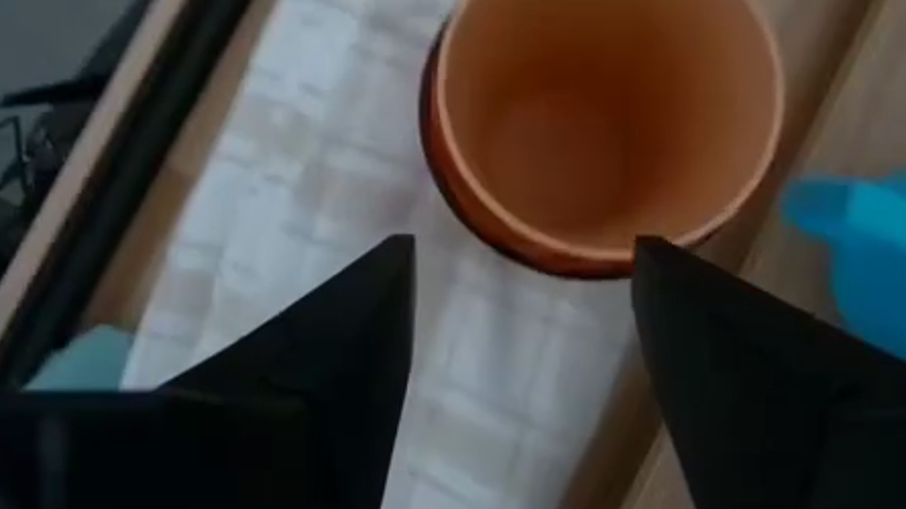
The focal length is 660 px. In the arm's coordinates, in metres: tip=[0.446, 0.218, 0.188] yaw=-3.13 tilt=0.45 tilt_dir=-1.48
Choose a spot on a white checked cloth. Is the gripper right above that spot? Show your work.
White checked cloth: pixel (332, 216)
Spot straight below the gripper: (528, 261)
Offset right in the image ≈ -0.073 m
Offset up in the image ≈ 0.012 m
Image right, in the arm's axes = (cos(yaw), sin(yaw)) = (cos(-3.13), sin(-3.13)) = (-1.000, -0.012)
Image up, in the arm's axes = (-sin(yaw), cos(yaw)) = (0.012, -1.000)
Move = offset right * image right + offset up * image up = -0.073 * (-1.000, -0.012) + 0.012 * (0.012, -1.000) = (0.073, -0.011) m
Target = tip + move = (0.446, 0.218) + (0.073, -0.011) = (0.519, 0.207) m
Length of the move = sqrt(0.073^2 + (-0.011)^2) = 0.074 m
Lined up (within 0.02 m)? 0.074 >= 0.02, so no
